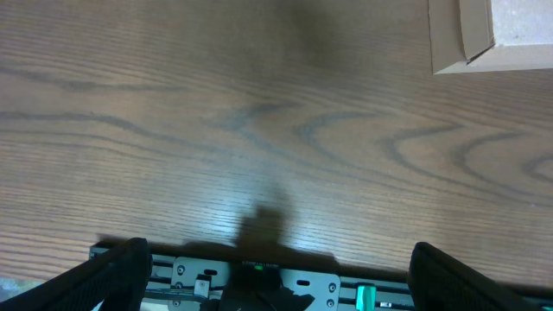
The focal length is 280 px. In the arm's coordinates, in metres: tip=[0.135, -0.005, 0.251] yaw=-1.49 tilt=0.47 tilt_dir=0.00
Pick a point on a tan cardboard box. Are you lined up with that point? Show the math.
Tan cardboard box: pixel (490, 34)
Where the gripper would land: (268, 185)
Offset right in the picture ~ 0.209 m
Offset up in the picture ~ 0.154 m
Picture right, in the arm's axes = (cos(yaw), sin(yaw)) = (cos(-1.49), sin(-1.49)) = (0.081, -0.997)
Picture up, in the arm's axes = (-sin(yaw), cos(yaw)) = (0.997, 0.081)
Move = offset right * picture right + offset up * picture up = 0.209 * (0.081, -0.997) + 0.154 * (0.997, 0.081) = (0.170, -0.196) m
Goal = tip + move = (0.135, -0.005) + (0.170, -0.196) = (0.305, -0.201) m
Distance to move = sqrt(0.170**2 + (-0.196)**2) = 0.259 m
Lined up (within 0.02 m)? 0.259 >= 0.02, so no
